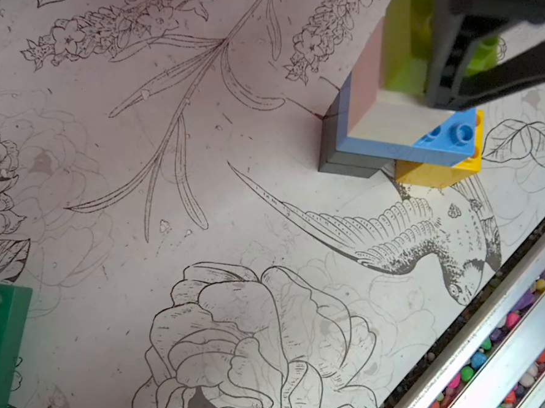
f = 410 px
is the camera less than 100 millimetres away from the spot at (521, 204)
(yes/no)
No.
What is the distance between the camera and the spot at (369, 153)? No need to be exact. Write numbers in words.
Two hundred eight millimetres.
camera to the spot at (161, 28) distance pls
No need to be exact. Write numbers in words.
Two hundred sixty-three millimetres.
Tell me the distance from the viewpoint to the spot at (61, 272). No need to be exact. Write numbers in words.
Two hundred twenty-two millimetres.
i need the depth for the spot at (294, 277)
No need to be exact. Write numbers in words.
Two hundred thirty-five millimetres.
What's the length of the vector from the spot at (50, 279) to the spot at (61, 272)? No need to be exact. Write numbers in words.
Seven millimetres.
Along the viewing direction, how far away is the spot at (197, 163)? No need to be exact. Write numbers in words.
Two hundred forty-five millimetres.
